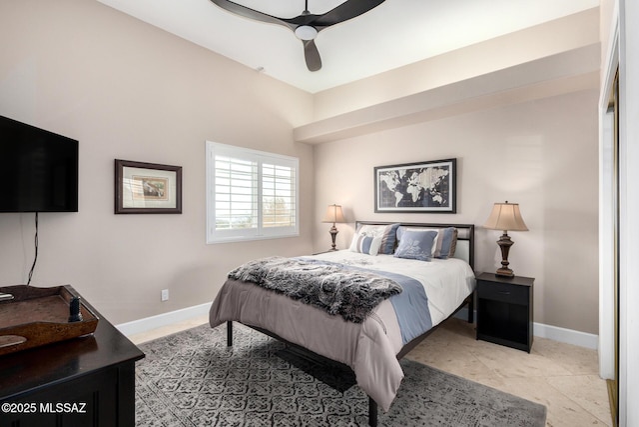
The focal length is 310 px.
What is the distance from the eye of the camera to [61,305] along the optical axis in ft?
5.29

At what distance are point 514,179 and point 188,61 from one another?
4.04 metres

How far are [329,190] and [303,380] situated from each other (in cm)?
329

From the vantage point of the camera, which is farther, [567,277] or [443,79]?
[443,79]

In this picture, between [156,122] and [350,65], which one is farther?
[350,65]

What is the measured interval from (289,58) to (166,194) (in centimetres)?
240

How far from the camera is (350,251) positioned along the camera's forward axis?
418 centimetres

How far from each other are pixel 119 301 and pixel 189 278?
0.77 metres

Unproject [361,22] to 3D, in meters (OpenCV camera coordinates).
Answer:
(0.46, -2.07, 3.38)

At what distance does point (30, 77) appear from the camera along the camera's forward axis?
2.72m

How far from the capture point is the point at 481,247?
365cm

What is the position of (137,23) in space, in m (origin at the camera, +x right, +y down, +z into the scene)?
(-1.96, -2.05, 3.36)

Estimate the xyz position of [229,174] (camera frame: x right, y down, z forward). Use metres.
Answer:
(-1.22, -0.53, 4.21)

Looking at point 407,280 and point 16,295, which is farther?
point 407,280

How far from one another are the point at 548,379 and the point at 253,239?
3574mm

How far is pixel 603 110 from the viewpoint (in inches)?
96.6

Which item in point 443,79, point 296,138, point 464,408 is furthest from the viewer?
point 296,138

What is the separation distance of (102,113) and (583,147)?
15.6ft

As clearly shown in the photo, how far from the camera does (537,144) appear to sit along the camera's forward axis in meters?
3.29

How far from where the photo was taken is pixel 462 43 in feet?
12.4

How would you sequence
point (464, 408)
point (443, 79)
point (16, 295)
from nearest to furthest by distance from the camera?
point (16, 295)
point (464, 408)
point (443, 79)

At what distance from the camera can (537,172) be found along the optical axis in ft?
10.8

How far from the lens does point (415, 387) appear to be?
2322 mm
